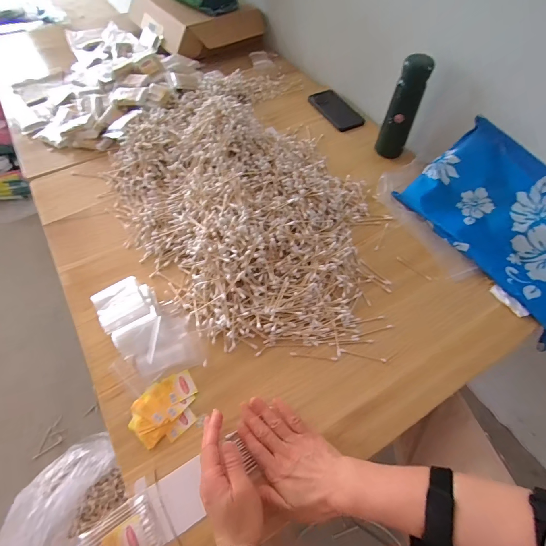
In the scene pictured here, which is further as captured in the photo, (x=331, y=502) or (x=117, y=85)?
(x=117, y=85)

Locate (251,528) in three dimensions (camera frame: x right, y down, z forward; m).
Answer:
(-0.022, 0.253, 0.315)

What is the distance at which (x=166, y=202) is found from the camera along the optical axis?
1.898ft

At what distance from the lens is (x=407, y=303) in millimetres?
509

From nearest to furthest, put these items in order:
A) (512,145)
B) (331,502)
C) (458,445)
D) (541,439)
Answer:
(331,502) < (458,445) < (512,145) < (541,439)

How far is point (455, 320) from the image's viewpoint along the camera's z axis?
19.61 inches

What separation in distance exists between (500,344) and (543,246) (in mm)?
164

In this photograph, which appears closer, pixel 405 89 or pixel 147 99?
pixel 405 89

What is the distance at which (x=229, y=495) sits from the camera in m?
0.32

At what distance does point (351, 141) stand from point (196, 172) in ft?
1.23

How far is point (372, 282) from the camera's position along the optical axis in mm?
524

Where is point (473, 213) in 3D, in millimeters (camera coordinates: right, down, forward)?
(342, -101, 542)

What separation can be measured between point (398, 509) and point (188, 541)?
0.24 m

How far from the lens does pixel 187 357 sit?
46.0cm

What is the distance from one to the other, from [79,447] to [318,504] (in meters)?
0.64

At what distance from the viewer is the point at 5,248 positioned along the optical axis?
122.3 cm

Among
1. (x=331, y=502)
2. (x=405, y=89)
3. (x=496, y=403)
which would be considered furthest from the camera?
(x=496, y=403)

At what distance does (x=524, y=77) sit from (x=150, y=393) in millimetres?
709

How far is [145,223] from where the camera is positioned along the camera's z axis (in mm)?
564

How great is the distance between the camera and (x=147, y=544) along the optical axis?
0.35 meters

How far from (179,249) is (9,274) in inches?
42.55

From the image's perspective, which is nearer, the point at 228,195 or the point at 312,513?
the point at 312,513

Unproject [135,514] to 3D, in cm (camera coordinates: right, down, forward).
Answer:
(-15.6, 27.5, 36.3)
